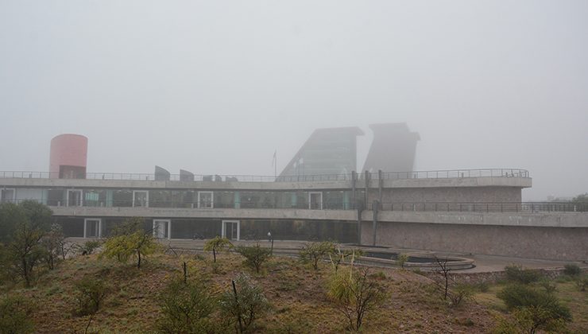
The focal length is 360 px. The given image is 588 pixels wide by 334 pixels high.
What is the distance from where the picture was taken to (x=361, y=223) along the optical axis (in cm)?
3722

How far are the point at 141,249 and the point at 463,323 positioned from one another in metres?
12.3

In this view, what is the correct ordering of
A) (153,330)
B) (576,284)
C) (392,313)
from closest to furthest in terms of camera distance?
(153,330)
(392,313)
(576,284)

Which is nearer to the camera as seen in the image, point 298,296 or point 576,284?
point 298,296

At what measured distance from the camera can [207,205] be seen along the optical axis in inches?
1641

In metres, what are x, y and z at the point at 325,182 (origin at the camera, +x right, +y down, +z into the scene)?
(3.48, 1.72, 40.44)

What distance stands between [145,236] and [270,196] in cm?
2721

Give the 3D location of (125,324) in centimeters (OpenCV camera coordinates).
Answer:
(-501, 470, 1088)

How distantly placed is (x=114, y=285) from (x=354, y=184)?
92.8 feet

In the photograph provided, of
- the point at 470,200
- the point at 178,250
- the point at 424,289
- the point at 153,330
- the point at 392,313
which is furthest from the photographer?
the point at 470,200

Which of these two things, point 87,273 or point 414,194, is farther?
point 414,194

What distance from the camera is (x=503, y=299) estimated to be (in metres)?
15.2

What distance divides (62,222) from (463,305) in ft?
138

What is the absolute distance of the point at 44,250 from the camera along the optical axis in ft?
53.0

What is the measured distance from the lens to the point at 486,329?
1152 centimetres

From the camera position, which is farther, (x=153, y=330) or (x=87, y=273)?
(x=87, y=273)

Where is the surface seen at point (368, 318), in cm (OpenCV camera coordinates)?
(236, 481, 1160)

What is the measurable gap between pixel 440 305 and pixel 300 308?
16.9ft

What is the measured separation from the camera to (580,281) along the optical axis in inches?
794

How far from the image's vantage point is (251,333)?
10422 mm

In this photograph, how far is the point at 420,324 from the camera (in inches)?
456

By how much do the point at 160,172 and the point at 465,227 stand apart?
38.0 metres

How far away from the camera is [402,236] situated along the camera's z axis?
34.9 meters
